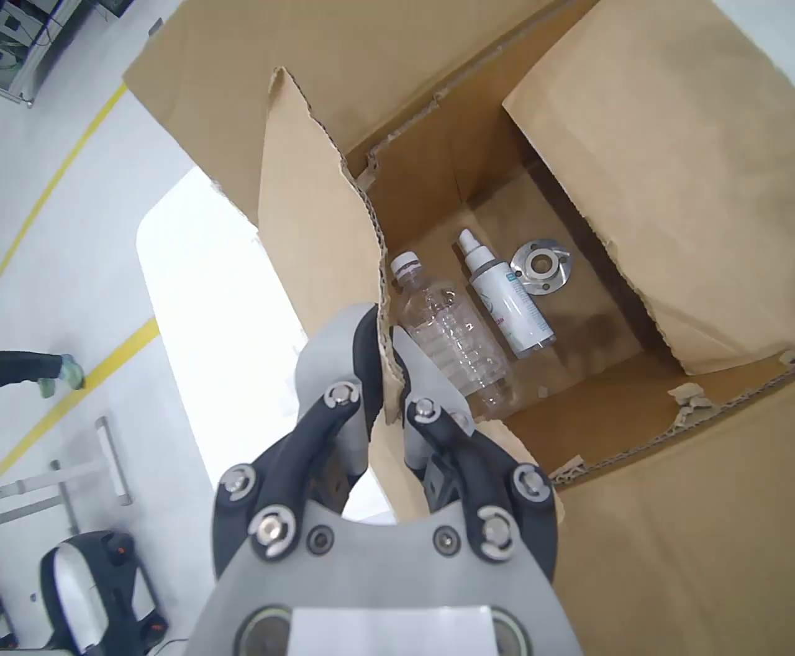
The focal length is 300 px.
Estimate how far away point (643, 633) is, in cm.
12.8
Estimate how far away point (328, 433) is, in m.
0.080
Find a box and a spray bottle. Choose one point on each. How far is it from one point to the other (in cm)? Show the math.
Box: pixel (627, 155), depth ~ 16.5 cm
Spray bottle: pixel (507, 301), depth ~ 27.6 cm
Offset in the image plane ~ 8.1 cm
Depth offset = 27.6 - 16.5 = 11.1 cm
Total distance = sqrt(offset in the image plane**2 + depth offset**2) = sqrt(8.1**2 + 11.1**2) = 13.7 cm
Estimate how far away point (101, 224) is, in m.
1.568
